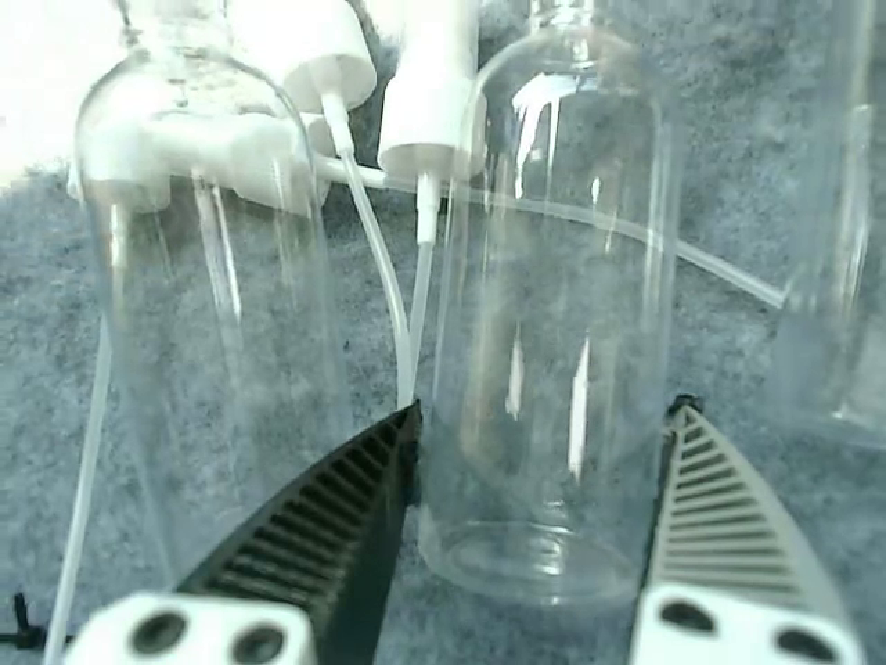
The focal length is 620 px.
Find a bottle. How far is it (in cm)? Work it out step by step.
Location: (540, 464)
Edge pixels: (442, 290), (669, 314)
Span in pixels = sqrt((669 - 442)^2 + (314 - 290)^2) = 228 px
True span ≈ 4.8 cm
Distance = focal length * true span / span in pixels = 620 * 4.8 / 228 = 13.1 cm
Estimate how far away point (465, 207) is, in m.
0.135
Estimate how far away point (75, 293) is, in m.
0.171
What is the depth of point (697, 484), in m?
0.099
